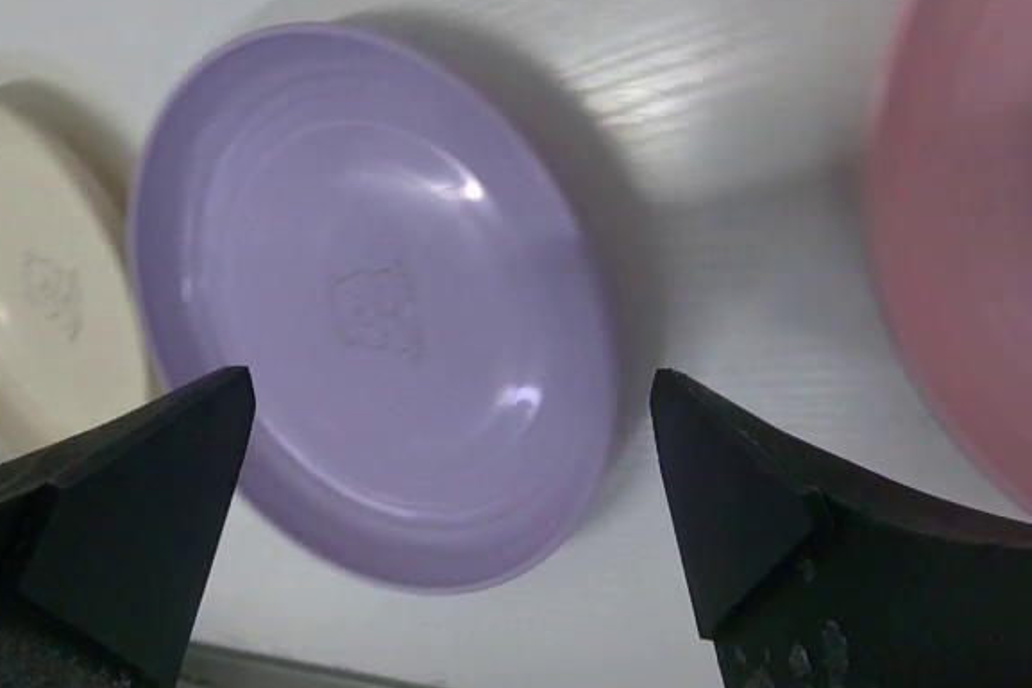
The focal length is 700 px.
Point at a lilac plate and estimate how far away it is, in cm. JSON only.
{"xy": [349, 231], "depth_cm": 24.9}
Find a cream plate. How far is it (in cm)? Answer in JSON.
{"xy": [4, 231], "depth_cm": 35.9}
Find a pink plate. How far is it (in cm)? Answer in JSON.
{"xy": [950, 168], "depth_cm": 15.2}
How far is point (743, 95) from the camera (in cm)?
17.5
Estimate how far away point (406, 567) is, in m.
0.277
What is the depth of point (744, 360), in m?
0.195
